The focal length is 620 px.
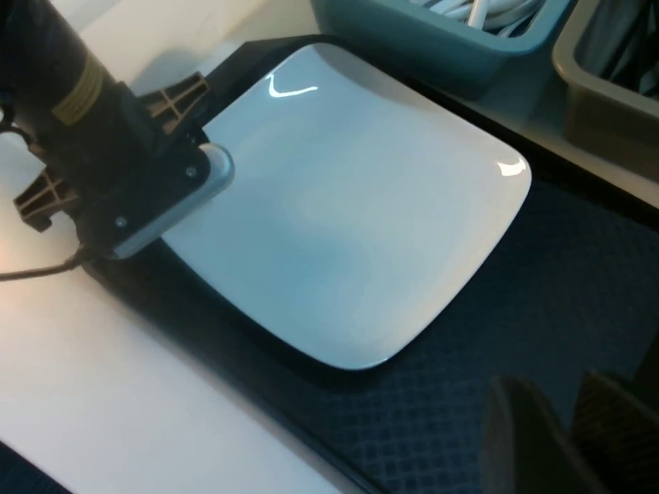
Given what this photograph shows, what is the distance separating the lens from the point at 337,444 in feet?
1.315

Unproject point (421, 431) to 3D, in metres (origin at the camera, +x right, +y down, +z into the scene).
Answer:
(0.060, 0.121, 0.405)

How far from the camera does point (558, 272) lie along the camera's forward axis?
46.8 centimetres

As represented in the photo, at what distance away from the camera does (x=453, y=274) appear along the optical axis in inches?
17.78

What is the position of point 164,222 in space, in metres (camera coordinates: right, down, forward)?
(-0.097, -0.014, 0.364)

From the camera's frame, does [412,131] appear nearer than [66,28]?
No

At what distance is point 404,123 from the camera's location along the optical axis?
1.719 feet

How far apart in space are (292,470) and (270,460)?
1.6 cm

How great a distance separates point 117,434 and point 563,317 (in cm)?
31.9

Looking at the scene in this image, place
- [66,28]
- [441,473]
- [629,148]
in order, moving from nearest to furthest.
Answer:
1. [66,28]
2. [441,473]
3. [629,148]

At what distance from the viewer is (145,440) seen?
406 mm

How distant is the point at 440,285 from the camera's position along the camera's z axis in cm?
44.8

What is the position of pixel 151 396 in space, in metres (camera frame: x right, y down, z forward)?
(-0.121, 0.102, 0.421)

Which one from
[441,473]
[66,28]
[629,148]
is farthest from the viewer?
[629,148]

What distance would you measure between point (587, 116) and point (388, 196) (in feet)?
0.529

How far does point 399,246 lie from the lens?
468 millimetres

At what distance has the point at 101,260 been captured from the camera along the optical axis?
1.537 feet

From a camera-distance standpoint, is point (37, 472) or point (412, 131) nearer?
point (37, 472)

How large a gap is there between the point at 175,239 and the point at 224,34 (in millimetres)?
222

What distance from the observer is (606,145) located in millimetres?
500

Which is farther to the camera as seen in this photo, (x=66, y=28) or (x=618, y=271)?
(x=618, y=271)

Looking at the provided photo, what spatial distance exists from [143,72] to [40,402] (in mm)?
263

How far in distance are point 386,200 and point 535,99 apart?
0.179m
